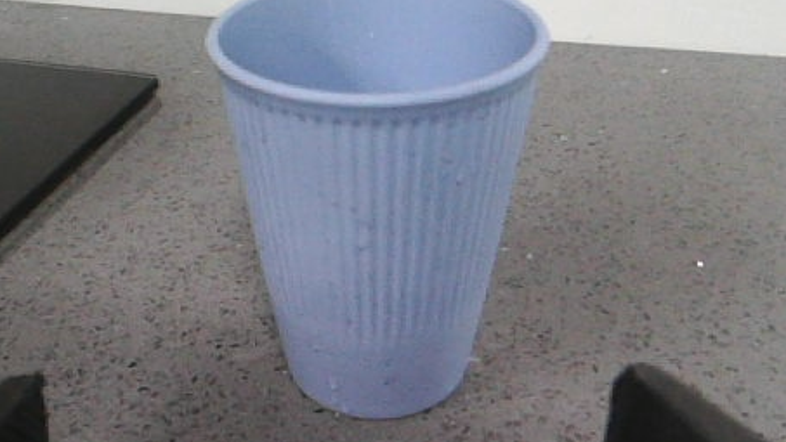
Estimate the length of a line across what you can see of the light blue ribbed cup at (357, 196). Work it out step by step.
Physical size ≈ 6.6 cm
Edge pixels: (253, 223), (517, 157)
Apparent size = √((517 - 253)² + (223 - 157)²) = 272 px
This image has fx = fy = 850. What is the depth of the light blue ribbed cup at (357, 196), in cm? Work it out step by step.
Depth = focal length × physical size / apparent size = 850 × 6.6 / 272 = 20.6 cm
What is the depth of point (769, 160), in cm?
35.9
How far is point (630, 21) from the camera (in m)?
0.458
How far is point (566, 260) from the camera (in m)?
0.302
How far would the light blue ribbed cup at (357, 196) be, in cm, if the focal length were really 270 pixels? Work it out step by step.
Depth = focal length × physical size / apparent size = 270 × 6.6 / 272 = 6.6 cm
